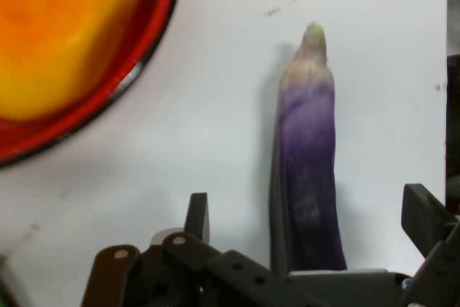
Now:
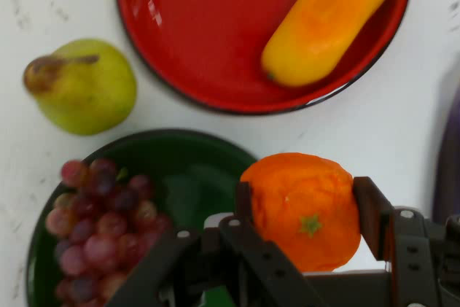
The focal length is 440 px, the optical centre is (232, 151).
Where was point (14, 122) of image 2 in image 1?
out of view
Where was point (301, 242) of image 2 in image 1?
out of view
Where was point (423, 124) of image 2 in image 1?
[245, 152]
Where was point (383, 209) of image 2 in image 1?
on the gripper
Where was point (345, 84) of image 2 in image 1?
[101, 107]
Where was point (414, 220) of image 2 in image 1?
on the gripper
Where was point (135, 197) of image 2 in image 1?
out of view
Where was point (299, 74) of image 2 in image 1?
[21, 99]
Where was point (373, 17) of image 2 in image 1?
[144, 2]
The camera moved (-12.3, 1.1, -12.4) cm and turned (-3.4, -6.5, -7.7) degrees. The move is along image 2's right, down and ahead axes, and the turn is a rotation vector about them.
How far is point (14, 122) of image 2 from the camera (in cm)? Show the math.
Match in image 1: out of view, so can't triangulate
Depth ≈ 40.0 cm
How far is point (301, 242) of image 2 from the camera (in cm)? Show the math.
Match in image 1: out of view, so can't triangulate
Depth ≈ 18.5 cm
